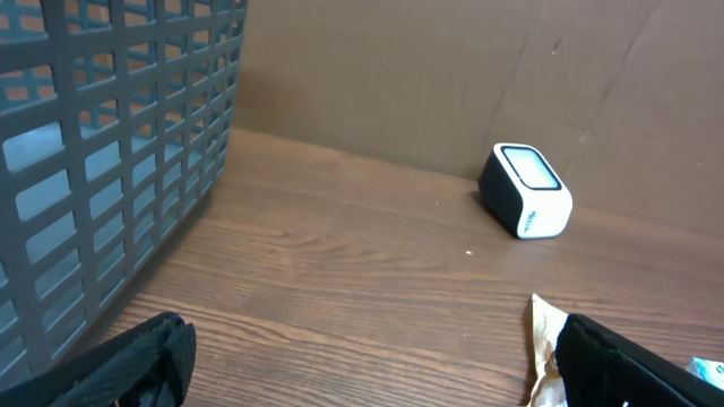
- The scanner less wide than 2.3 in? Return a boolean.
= false
